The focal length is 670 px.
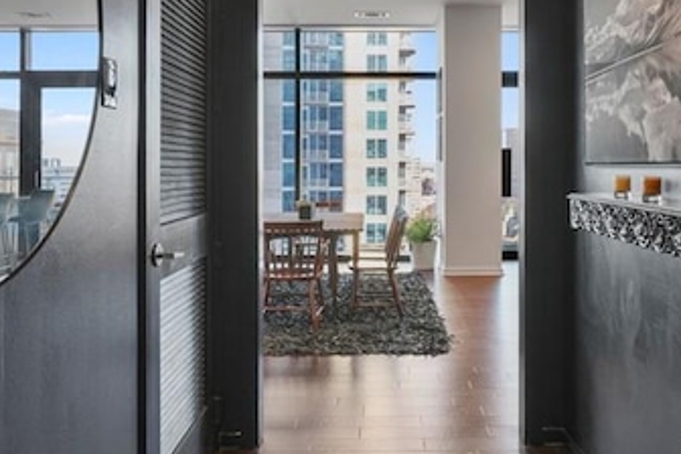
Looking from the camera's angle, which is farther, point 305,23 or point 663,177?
point 305,23

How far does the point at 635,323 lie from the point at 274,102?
651 centimetres

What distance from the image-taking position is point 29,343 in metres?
1.37

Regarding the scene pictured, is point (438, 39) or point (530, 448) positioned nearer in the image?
point (530, 448)

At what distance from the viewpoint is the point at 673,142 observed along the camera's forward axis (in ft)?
5.55

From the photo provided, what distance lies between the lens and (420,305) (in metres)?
5.71

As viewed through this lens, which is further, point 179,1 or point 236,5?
point 236,5

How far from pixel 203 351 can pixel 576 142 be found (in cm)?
172

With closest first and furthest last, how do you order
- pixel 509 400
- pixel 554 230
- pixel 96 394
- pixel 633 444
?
pixel 96 394 → pixel 633 444 → pixel 554 230 → pixel 509 400

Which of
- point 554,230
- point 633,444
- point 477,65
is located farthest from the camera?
point 477,65

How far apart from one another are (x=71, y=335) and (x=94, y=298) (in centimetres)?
13

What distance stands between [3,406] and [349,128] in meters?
7.05

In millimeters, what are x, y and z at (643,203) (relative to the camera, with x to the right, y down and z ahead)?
(774, -61, 1664)

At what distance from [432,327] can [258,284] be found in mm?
2315

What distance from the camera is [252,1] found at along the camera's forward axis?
2.80m

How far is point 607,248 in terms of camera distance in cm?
228

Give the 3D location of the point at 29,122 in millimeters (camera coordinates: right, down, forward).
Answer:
(-573, -197, 1279)

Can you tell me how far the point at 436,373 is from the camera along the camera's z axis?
3.87m

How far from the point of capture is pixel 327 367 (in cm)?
404

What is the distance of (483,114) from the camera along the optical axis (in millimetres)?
7227

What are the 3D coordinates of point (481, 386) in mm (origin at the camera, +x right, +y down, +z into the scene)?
(763, 846, 3632)

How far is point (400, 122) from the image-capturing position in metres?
8.14

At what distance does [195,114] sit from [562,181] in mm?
1506
